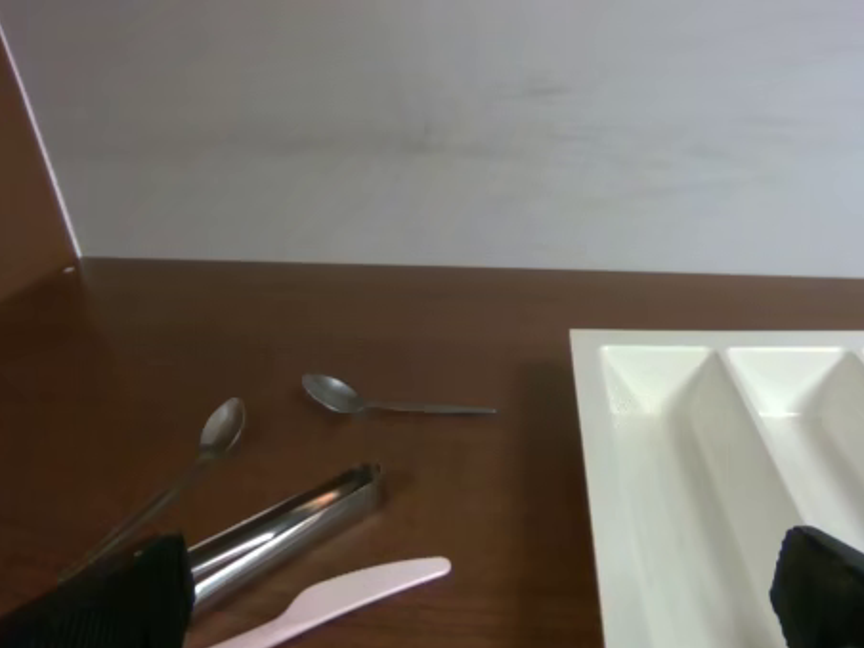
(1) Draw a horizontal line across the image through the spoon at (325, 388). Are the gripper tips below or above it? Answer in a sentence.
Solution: In the image, the gripper tips are below the spoon at (325, 388).
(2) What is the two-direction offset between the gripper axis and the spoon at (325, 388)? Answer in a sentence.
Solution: The alignment correction needed for the spoon at (325, 388) in gripper coordinates is 4.3 in to the left and 5.5 in down.
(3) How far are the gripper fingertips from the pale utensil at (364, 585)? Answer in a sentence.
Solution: The pale utensil at (364, 585) sits 8.8 in from the gripper's fingertips.
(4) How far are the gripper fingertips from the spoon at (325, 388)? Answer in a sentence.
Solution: The spoon at (325, 388) sits 13.6 in from the gripper's fingertips.
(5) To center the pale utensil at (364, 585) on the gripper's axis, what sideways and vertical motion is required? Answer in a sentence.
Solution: The in-plane displacement from the gripper axis to the pale utensil at (364, 585) amounts to 2.3 in to the left and 6.3 in down.
